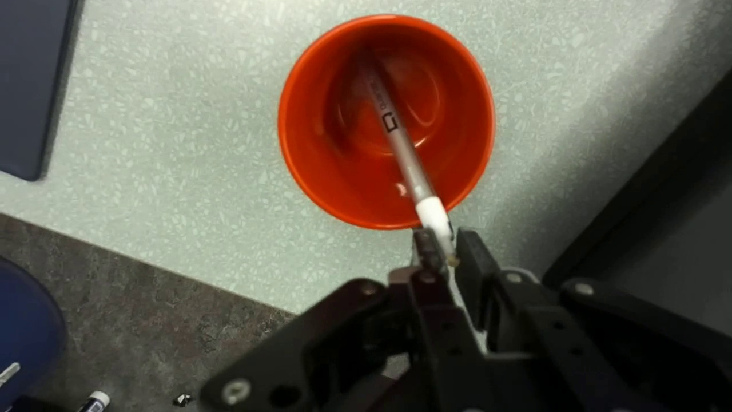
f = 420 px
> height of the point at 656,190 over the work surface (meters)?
about 0.037 m
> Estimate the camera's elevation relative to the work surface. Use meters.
about 0.255 m
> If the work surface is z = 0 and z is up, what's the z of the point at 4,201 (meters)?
about 0.000 m
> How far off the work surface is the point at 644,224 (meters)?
about 0.047 m
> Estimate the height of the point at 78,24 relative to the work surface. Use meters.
about 0.000 m
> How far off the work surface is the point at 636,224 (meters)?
about 0.044 m
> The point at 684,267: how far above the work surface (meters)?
about 0.057 m
